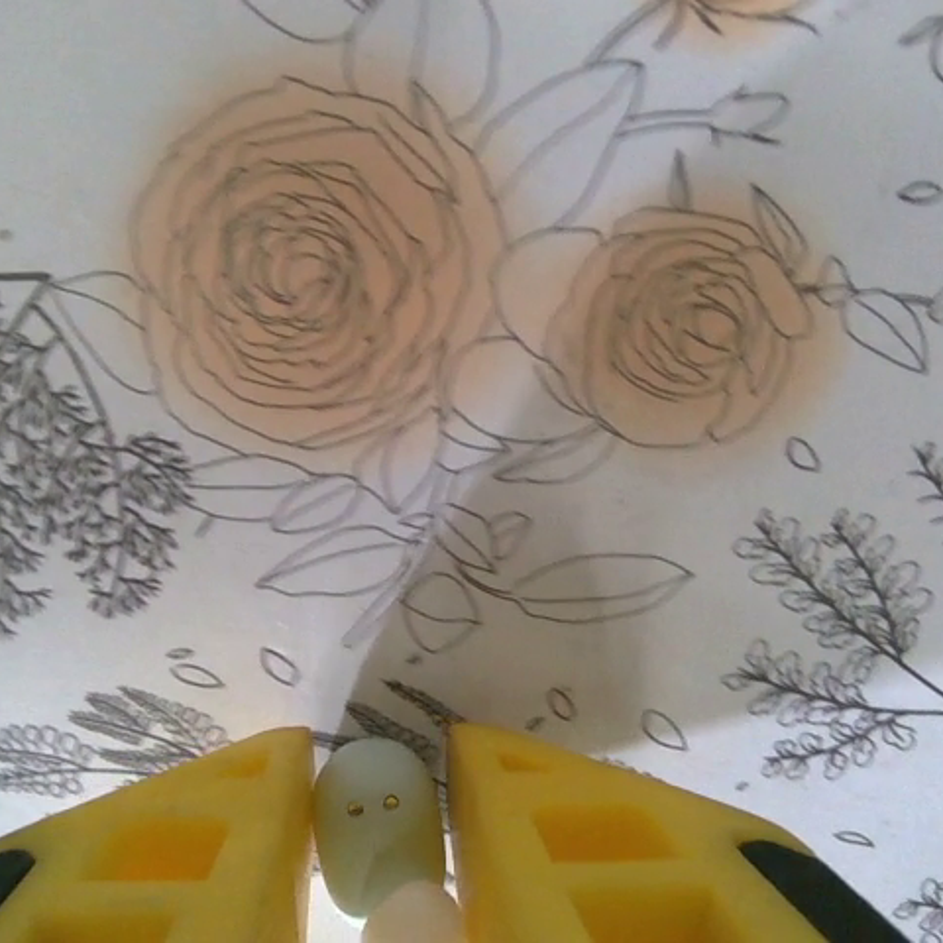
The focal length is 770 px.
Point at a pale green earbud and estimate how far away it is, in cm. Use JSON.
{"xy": [378, 814], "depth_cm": 8.8}
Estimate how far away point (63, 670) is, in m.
0.09
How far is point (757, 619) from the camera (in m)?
0.09
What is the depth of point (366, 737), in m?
0.10
